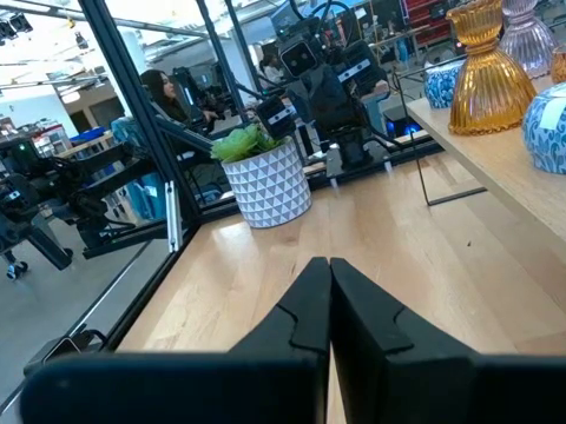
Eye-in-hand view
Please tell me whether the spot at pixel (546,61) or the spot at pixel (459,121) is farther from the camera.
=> the spot at pixel (546,61)
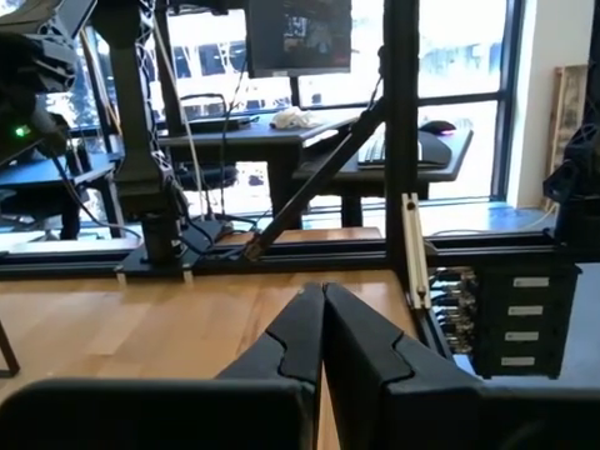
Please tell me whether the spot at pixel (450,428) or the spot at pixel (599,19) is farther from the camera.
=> the spot at pixel (599,19)
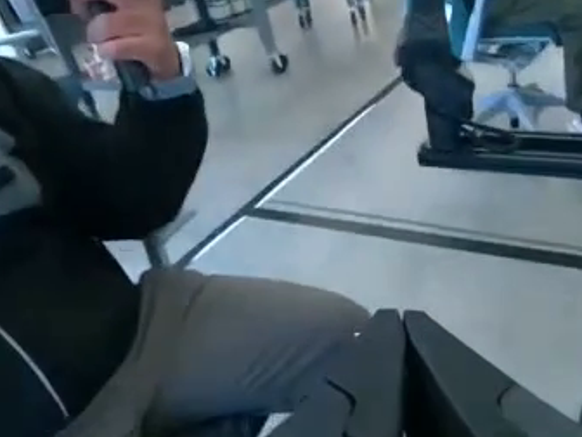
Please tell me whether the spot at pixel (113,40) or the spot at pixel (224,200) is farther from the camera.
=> the spot at pixel (224,200)
